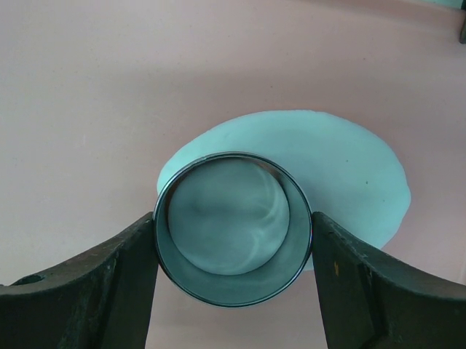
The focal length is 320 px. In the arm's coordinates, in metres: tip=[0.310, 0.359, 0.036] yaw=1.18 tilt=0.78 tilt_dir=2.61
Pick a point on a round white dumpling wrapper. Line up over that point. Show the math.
Round white dumpling wrapper: at (341, 163)
Spot straight below the gripper: (235, 215)
Error right in the picture ≈ 0.053 m
Error up in the picture ≈ 0.027 m
Picture right, in the arm's axes = (cos(yaw), sin(yaw)) = (cos(1.18), sin(1.18)) = (0.381, 0.925)
Picture up, in the arm's axes = (-sin(yaw), cos(yaw)) = (-0.925, 0.381)
Move = error right * picture right + error up * picture up = 0.053 * (0.381, 0.925) + 0.027 * (-0.925, 0.381) = (-0.005, 0.059) m
Target = tip + move = (0.310, 0.359) + (-0.005, 0.059) = (0.305, 0.418) m
Length of the move = sqrt((-0.005)^2 + 0.059^2) = 0.059 m
Lined up before the move (within 0.02 m)? 0.059 >= 0.02, so no
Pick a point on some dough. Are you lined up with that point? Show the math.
Dough: at (227, 205)
Spot straight below the gripper: (235, 215)
Error right in the picture ≈ -0.003 m
Error up in the picture ≈ 0.005 m
Picture right, in the arm's axes = (cos(yaw), sin(yaw)) = (cos(1.18), sin(1.18)) = (0.381, 0.925)
Picture up, in the arm's axes = (-sin(yaw), cos(yaw)) = (-0.925, 0.381)
Move = error right * picture right + error up * picture up = -0.003 * (0.381, 0.925) + 0.005 * (-0.925, 0.381) = (-0.006, -0.001) m
Target = tip + move = (0.310, 0.359) + (-0.006, -0.001) = (0.304, 0.358) m
Length of the move = sqrt((-0.006)^2 + (-0.001)^2) = 0.006 m
Lined up (within 0.02 m)? 0.006 < 0.02, so yes
